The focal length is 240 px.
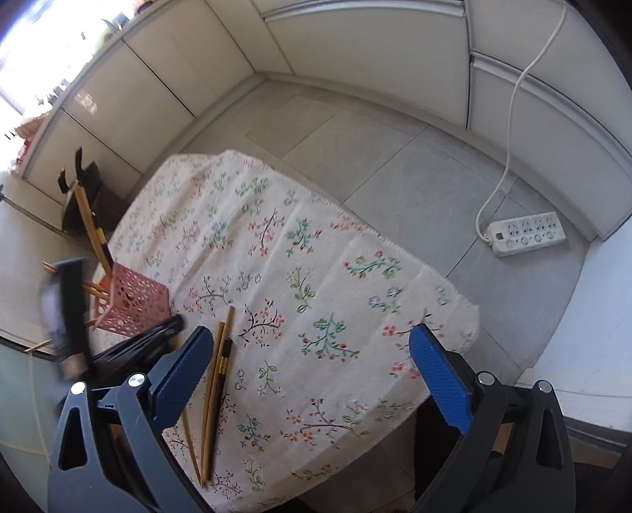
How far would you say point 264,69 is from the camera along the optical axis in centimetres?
91.4

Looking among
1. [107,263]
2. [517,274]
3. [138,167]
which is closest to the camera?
[107,263]

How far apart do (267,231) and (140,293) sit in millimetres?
194

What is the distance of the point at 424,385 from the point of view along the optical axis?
168 mm

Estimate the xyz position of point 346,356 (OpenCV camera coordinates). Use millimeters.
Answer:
(30, 83, 199)

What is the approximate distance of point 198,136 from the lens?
1067 millimetres

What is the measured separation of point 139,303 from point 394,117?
2.567 ft

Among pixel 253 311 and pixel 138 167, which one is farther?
pixel 138 167

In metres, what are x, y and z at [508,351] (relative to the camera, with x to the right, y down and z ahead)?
(0.376, 0.174, 0.328)

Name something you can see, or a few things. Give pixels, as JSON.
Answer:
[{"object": "white power strip", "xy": [525, 233]}]

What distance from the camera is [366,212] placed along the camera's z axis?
54.8cm

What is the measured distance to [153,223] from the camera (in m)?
0.387

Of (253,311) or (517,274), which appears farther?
(517,274)

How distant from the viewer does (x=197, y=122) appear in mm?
1021

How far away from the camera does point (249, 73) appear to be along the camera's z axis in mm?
980

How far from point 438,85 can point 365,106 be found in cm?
34.6

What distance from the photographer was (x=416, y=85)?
437mm

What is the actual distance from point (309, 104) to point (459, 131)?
57.6 centimetres
